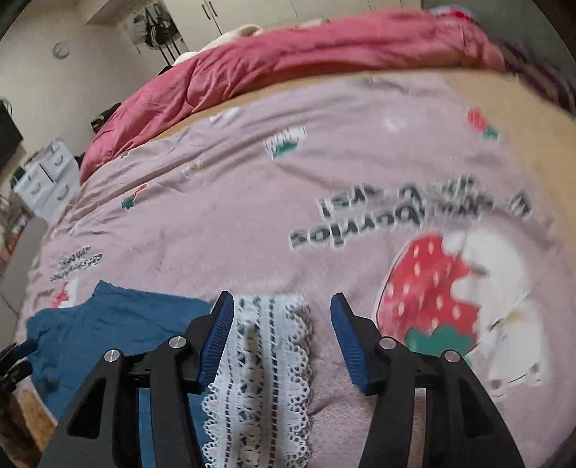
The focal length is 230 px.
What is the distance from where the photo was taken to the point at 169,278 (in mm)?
226

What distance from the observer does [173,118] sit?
2.041 ft

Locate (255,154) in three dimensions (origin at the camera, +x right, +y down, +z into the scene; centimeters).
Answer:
(-4.6, -11.1, 30.9)

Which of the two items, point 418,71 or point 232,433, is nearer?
point 232,433

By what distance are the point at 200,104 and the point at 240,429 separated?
78.2 centimetres

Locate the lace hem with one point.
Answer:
(265,370)

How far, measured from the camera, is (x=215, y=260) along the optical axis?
0.722ft

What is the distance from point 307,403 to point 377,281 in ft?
0.311

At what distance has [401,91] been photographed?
0.323 metres

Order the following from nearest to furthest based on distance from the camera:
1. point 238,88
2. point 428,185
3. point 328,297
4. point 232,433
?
point 232,433
point 328,297
point 428,185
point 238,88

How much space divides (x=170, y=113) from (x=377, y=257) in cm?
75.7

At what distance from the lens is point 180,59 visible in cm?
87.3

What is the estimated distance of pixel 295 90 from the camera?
39.4 cm

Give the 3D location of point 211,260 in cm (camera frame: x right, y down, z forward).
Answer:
(-7.7, 2.6, 22.2)

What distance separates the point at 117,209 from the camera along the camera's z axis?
0.357m

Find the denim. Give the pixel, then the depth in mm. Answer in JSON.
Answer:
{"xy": [125, 324], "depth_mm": 189}

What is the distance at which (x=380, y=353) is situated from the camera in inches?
2.71

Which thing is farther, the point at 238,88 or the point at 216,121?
the point at 238,88

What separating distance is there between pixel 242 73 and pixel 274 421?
0.756 meters
